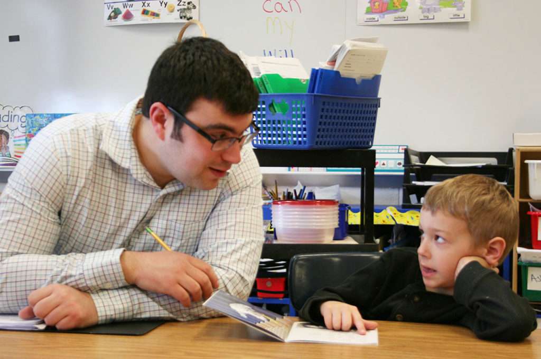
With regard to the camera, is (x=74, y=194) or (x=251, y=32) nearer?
(x=74, y=194)

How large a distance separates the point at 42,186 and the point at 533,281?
2.64 meters

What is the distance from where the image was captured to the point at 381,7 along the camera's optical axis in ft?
10.9

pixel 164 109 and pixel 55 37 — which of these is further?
pixel 55 37

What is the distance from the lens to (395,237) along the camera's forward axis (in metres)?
2.73

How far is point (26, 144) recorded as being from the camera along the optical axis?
12.3ft

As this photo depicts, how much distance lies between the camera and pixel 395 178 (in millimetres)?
3359

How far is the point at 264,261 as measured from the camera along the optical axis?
7.86ft

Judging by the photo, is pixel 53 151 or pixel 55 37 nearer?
pixel 53 151

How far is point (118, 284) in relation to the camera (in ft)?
3.29

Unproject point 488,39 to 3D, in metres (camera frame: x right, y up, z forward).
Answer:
(1.36, 0.87, 3.26)

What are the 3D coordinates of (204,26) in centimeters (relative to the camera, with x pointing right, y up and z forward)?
(-45, 105, 358)

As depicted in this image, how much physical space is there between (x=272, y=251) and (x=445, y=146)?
6.56 ft

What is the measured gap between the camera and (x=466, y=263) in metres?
1.07

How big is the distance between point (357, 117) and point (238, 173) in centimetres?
60

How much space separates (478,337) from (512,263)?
2210 millimetres

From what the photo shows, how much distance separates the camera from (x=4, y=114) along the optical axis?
3.79m

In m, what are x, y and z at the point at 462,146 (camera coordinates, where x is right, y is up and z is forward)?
(1.20, 0.21, 3.28)

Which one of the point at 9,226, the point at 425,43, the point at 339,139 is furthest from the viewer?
the point at 425,43

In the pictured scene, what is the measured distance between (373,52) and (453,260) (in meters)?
0.71

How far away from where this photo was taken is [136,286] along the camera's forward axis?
3.43 ft

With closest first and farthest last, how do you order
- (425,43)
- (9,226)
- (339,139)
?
(9,226)
(339,139)
(425,43)

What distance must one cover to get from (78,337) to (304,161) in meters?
0.91
